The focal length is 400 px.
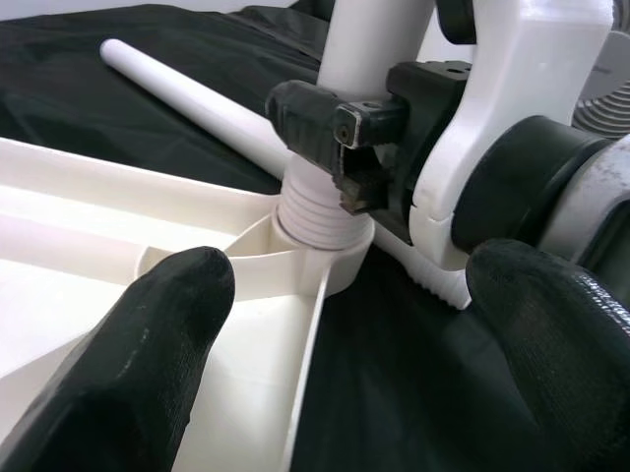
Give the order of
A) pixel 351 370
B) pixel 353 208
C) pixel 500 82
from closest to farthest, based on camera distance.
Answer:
pixel 500 82 < pixel 353 208 < pixel 351 370

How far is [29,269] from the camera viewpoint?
17.9cm

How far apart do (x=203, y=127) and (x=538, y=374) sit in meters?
0.26

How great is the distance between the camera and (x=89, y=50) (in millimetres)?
342

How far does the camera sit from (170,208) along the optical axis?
21.8 centimetres

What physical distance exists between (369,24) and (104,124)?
200 millimetres

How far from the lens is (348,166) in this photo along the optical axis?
124 mm

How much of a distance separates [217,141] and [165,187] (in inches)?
3.17

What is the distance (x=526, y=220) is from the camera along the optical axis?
94mm

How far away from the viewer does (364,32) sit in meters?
0.14

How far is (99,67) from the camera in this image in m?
0.33

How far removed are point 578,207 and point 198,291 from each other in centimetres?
8.4

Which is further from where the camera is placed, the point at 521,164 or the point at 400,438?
the point at 400,438

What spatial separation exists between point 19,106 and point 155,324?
273 mm

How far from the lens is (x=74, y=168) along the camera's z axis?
0.695 ft

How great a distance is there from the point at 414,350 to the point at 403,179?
102mm

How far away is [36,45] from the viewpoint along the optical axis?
0.33 meters

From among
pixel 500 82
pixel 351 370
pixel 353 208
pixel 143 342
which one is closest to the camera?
pixel 143 342

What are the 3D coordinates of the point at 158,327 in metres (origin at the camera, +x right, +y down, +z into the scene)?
(-0.025, 0.015, 0.064)

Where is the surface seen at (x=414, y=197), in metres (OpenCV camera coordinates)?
(0.027, -0.010, 0.111)

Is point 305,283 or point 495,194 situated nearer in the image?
point 495,194

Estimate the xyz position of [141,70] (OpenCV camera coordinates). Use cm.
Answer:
(-13.2, -12.3, 30.0)

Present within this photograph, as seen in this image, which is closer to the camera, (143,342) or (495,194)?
(143,342)
